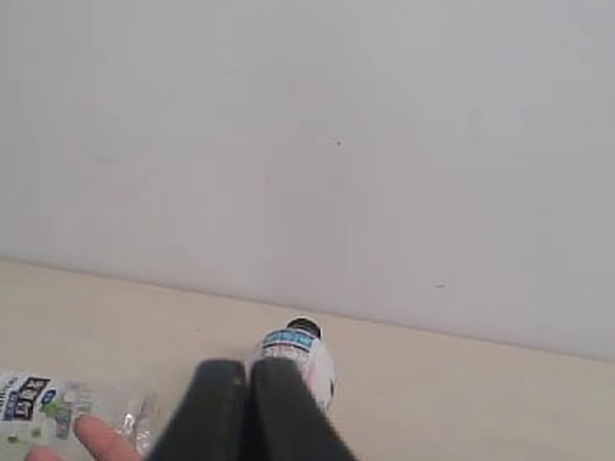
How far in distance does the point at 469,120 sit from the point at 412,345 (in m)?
0.199

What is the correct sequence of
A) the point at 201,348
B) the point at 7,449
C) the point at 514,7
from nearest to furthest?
the point at 7,449, the point at 514,7, the point at 201,348

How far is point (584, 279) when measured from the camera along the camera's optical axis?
0.721m

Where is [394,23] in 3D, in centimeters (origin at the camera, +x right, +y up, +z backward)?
(6.9, 16.6, -68.5)

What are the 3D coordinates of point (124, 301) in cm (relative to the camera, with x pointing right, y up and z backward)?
(-17.5, -6.8, -81.5)

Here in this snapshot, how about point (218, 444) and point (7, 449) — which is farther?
point (7, 449)

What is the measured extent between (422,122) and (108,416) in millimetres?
344

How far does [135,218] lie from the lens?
838 millimetres

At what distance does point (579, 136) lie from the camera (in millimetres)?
676

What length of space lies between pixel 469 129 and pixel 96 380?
14.25 inches

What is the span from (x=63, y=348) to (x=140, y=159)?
193mm

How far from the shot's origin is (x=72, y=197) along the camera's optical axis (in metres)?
0.852

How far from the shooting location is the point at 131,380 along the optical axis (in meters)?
0.691

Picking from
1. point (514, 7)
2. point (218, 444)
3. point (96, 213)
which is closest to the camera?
point (218, 444)

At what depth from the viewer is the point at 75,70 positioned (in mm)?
794

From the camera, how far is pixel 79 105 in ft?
2.647

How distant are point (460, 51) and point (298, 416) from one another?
0.613m

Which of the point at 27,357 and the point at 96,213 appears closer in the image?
the point at 27,357

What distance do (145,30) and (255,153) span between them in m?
0.149

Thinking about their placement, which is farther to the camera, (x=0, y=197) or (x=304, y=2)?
(x=0, y=197)

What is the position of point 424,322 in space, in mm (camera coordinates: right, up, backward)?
(103, -82, -782)

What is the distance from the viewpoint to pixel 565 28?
648 millimetres

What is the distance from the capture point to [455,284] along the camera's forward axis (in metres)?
0.758
